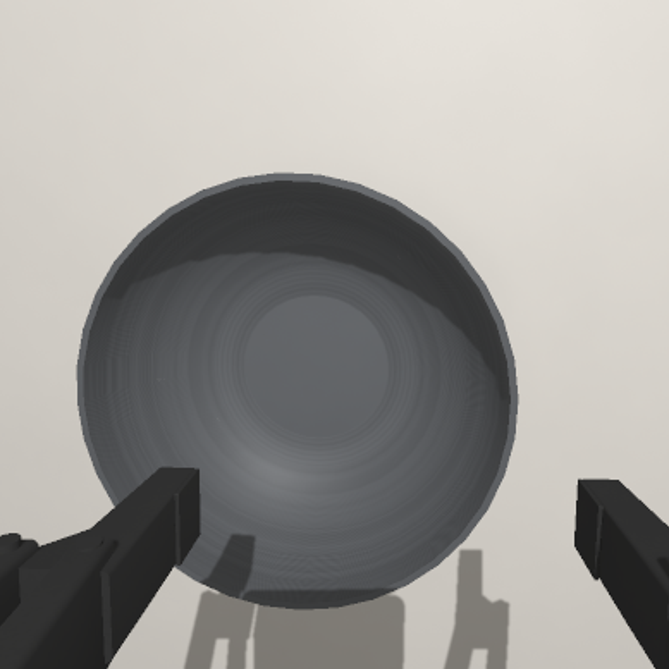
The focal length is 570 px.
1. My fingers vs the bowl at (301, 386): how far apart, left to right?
left by 1.7 in
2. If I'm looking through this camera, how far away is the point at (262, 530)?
approx. 10.8 in
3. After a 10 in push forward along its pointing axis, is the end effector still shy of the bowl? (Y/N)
N
